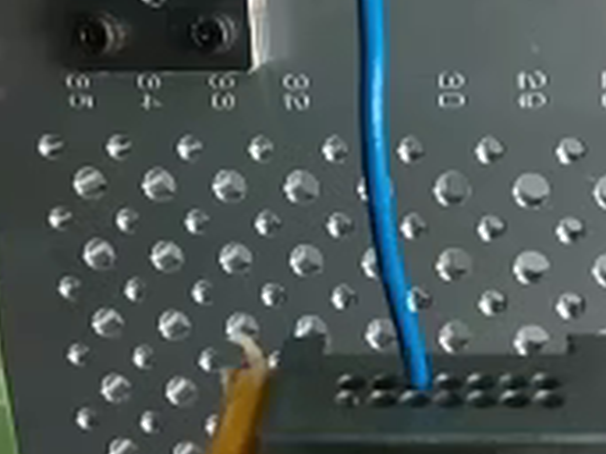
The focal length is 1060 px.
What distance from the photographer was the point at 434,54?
25.9cm

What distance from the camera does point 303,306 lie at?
0.288 m

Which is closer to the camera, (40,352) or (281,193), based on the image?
(281,193)

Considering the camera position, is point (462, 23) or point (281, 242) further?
point (281, 242)

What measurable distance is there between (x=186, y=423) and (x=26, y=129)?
0.092 metres

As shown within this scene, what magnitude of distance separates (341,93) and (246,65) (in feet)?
0.080

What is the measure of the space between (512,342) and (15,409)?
15.0 centimetres

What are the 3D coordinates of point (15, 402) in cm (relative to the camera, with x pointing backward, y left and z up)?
(-32.6, 8.4, -5.2)

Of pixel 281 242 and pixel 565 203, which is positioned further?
pixel 281 242

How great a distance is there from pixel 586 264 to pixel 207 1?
114mm

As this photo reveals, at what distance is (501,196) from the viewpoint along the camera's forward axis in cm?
26.3

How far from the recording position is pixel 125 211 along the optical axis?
0.298m

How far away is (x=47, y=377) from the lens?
320mm

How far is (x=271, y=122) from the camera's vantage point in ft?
0.910

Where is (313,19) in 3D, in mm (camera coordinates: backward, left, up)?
(-267, -3, 51)

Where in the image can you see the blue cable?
(370,69)

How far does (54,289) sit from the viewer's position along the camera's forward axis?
311mm

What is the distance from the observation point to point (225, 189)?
0.289 m
